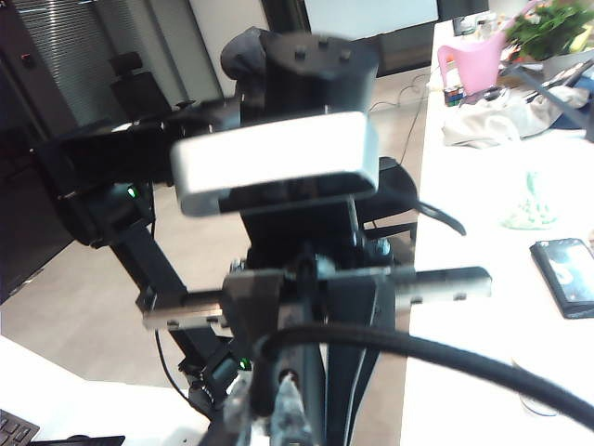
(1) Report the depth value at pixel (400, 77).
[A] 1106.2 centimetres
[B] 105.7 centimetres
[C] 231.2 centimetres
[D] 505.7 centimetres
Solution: [D] 505.7 centimetres
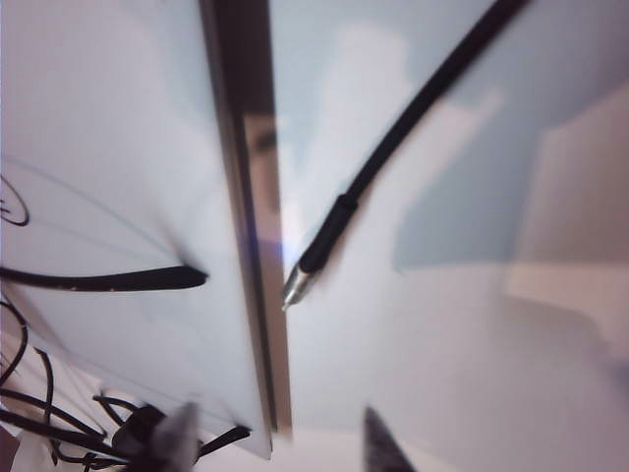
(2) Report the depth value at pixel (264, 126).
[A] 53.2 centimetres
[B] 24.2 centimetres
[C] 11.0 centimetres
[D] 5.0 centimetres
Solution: [C] 11.0 centimetres
